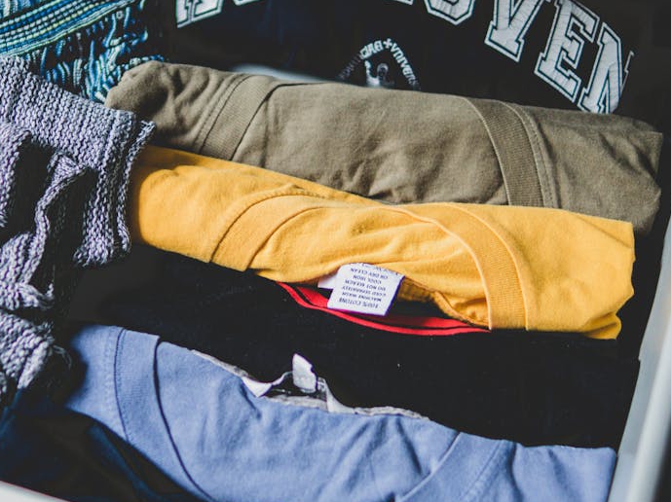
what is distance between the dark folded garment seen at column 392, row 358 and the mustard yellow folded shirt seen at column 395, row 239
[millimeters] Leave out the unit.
66

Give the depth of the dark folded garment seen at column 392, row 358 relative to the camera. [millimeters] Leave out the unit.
753

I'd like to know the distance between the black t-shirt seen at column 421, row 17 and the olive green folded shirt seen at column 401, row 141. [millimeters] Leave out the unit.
95

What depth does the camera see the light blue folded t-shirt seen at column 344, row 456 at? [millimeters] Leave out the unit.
722

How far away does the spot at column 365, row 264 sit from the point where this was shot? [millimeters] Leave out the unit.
768

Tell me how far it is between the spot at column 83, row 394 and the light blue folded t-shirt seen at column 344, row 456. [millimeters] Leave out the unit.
144

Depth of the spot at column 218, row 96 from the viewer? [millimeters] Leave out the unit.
828

